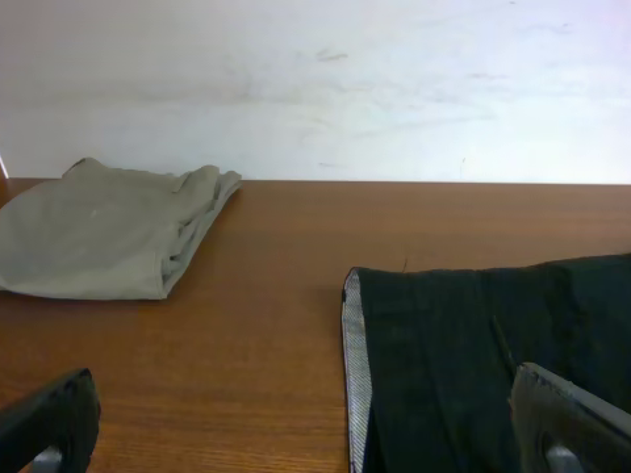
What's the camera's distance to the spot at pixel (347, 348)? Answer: 338 mm
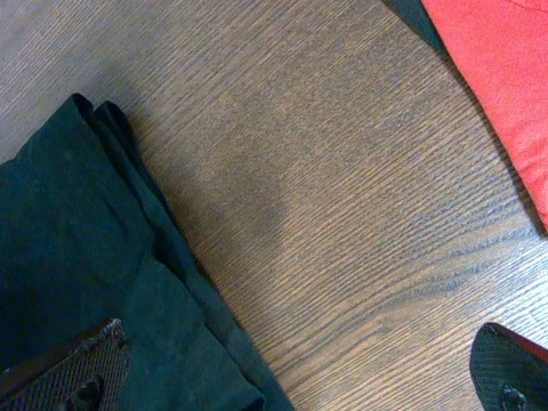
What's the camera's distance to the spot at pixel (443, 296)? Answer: 194 mm
